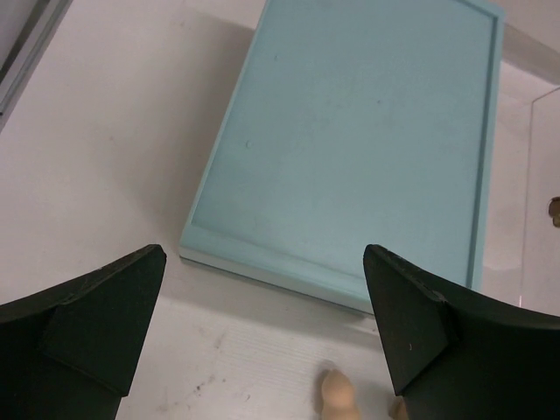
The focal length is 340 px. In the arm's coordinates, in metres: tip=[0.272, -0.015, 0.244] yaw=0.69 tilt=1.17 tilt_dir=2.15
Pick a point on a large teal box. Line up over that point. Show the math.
Large teal box: pixel (354, 140)
Spot straight below the gripper: (240, 273)
Error right in the picture ~ 0.087 m
Error up in the picture ~ 0.106 m
Picture right, in the arm's axes = (cos(yaw), sin(yaw)) = (cos(0.69), sin(0.69)) = (0.771, 0.637)
Picture up, in the arm's axes = (-sin(yaw), cos(yaw)) = (-0.637, 0.771)
Move = error right * picture right + error up * picture up = 0.087 * (0.771, 0.637) + 0.106 * (-0.637, 0.771) = (0.000, 0.137) m
Target = tip + move = (0.272, -0.015) + (0.000, 0.137) = (0.272, 0.122) m
Length of the move = sqrt(0.000**2 + 0.137**2) = 0.137 m
Already lined up (within 0.02 m)? 0.137 >= 0.02, so no
